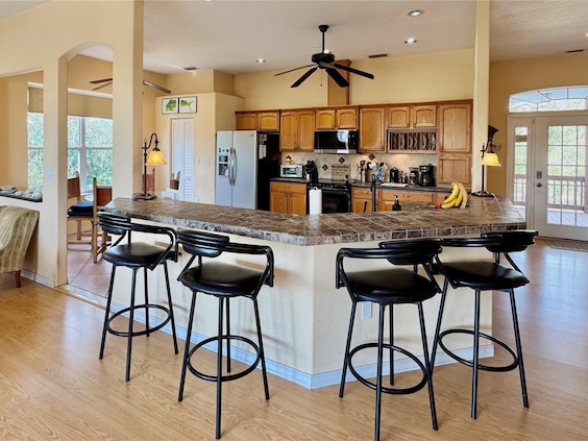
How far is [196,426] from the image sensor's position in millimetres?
2175

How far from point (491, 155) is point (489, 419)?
231 cm

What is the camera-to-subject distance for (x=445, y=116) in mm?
6411

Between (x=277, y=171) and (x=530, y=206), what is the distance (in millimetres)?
4367

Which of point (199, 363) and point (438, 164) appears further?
point (438, 164)

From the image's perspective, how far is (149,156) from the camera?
3.82 meters

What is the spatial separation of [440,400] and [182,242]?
1640 mm

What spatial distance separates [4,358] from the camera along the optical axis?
291 centimetres

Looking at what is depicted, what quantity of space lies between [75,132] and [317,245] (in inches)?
251

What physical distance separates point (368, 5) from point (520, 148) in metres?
4.11

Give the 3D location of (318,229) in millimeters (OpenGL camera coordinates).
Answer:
(132, -50, -2373)

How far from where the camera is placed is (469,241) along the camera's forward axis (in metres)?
2.36

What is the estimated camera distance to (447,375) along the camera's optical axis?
8.79 feet

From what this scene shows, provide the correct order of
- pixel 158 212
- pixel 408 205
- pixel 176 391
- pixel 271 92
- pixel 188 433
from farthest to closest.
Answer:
pixel 271 92, pixel 408 205, pixel 158 212, pixel 176 391, pixel 188 433

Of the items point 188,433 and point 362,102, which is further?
point 362,102

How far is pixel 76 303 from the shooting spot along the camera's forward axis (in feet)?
13.2

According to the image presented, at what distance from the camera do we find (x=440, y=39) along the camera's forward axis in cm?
585

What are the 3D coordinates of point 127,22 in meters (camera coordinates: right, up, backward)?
(-1.41, 1.69, -3.80)

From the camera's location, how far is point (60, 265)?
454 cm

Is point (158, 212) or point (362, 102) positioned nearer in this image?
point (158, 212)

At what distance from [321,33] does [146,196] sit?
331 cm

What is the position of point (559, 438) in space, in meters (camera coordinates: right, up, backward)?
(1.25, -1.02, -2.06)

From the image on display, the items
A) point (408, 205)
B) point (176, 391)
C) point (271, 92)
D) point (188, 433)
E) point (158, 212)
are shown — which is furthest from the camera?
point (271, 92)
